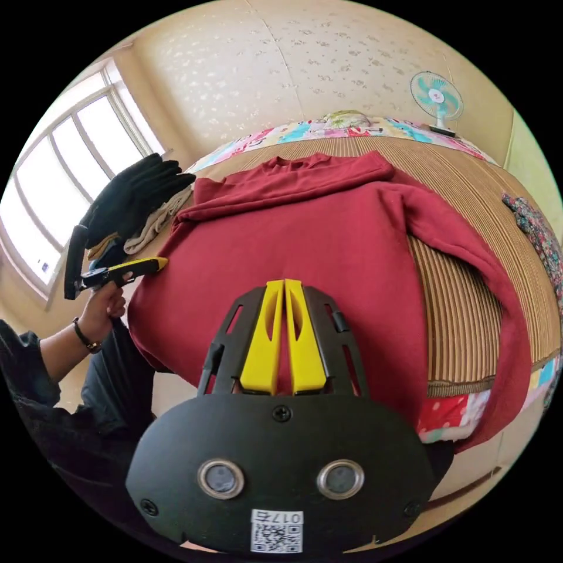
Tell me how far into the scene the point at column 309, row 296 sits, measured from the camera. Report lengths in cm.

10.2 cm

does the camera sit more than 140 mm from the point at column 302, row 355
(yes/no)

no

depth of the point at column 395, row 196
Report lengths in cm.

16.8 cm

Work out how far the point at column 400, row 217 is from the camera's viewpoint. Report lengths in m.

0.157 m

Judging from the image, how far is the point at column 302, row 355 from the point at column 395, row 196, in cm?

23.0 cm

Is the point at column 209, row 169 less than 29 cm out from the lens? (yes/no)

no

